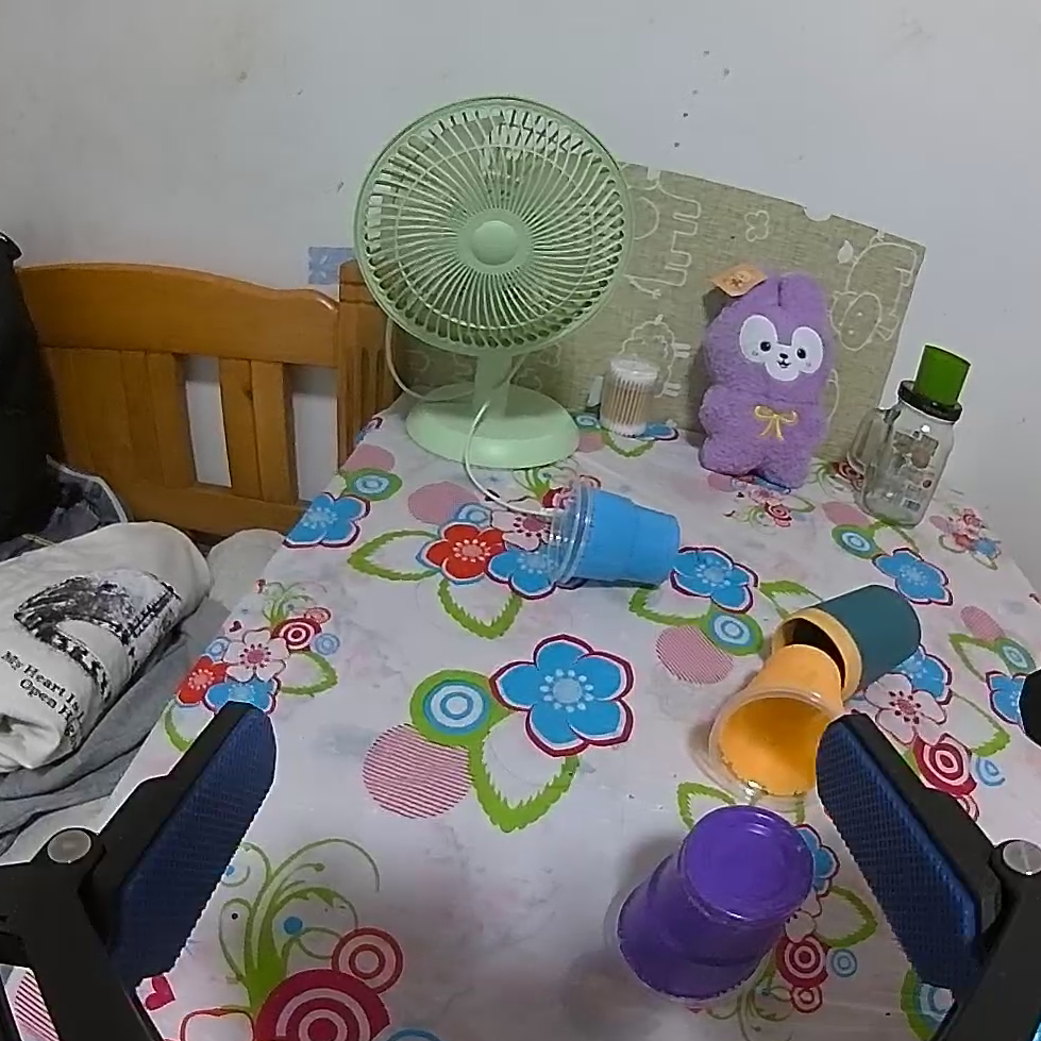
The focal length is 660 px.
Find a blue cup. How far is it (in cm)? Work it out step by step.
Position in the image: (602, 534)
Opposite edges: (599, 581), (629, 499)
Span in pixels = √((629 − 599)² + (581 − 499)²) = 87 px
True span ≈ 6.0 cm
Depth = focal length × true span / span in pixels = 660 × 6.0 / 87 = 45.5 cm
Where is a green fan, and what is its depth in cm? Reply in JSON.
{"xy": [496, 213], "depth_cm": 44.3}
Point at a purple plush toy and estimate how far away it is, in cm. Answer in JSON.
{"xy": [768, 342], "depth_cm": 61.2}
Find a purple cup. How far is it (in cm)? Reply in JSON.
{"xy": [697, 928], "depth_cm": 20.0}
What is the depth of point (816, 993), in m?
0.224
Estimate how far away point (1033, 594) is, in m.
0.545
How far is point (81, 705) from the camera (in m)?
0.389
